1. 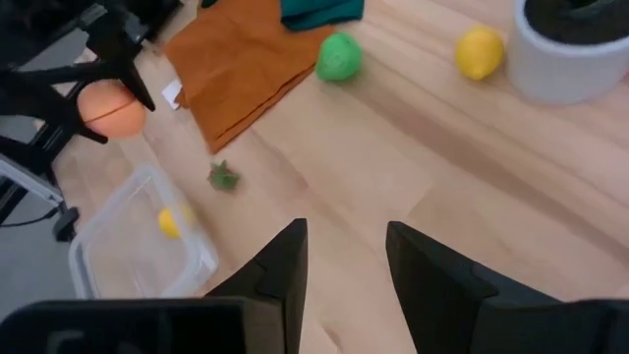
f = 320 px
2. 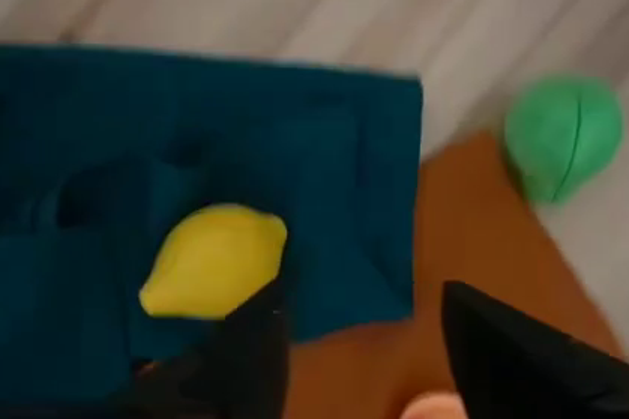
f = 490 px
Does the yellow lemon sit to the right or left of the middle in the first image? right
